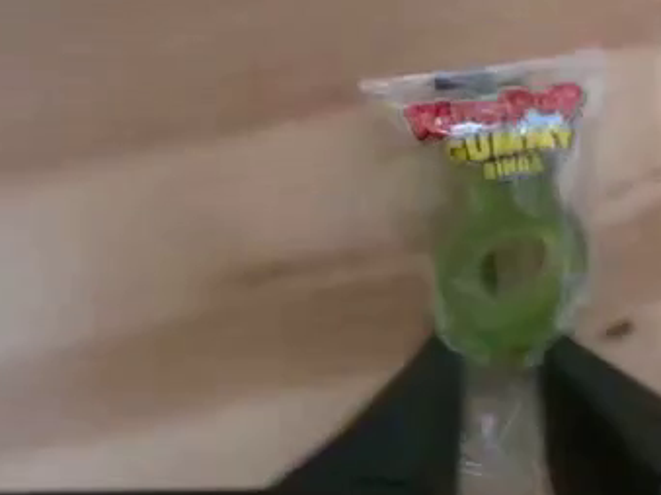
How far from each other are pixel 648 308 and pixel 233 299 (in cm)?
7.2

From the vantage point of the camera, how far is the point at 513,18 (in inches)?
3.88

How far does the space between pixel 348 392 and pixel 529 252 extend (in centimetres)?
4.0

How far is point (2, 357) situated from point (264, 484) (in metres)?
0.047

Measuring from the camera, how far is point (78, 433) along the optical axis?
0.114 m

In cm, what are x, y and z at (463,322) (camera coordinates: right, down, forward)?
(2.1, 1.2, 9.8)

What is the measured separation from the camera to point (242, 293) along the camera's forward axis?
109 mm

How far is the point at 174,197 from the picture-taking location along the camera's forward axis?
0.107 metres

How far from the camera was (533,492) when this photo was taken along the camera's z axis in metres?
0.110

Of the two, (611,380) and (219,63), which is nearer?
(611,380)

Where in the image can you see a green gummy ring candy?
[498,221]

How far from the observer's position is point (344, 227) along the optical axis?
106mm

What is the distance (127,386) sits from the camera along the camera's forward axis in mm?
113

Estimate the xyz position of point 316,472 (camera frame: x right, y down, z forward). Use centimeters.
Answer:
(-0.1, 2.2, 6.2)

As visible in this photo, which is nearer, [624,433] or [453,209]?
[624,433]

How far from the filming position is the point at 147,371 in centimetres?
11.2

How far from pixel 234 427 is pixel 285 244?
33 millimetres
